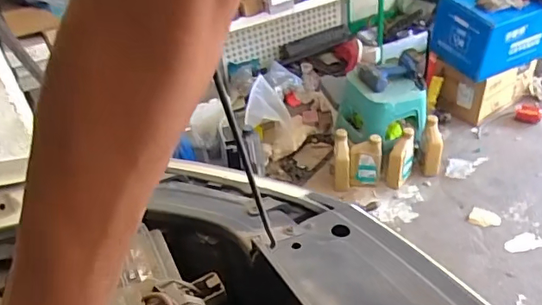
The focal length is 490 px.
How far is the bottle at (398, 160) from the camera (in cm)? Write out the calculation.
Edges: (406, 126), (395, 189)
True size ~ 25.0 cm
Apparent size = sqrt((406 - 395)**2 + (189 - 126)**2) = 64 px
Distance from the camera = focal length * true size / apparent size = 490 * 25.0 / 64 = 191.4 cm
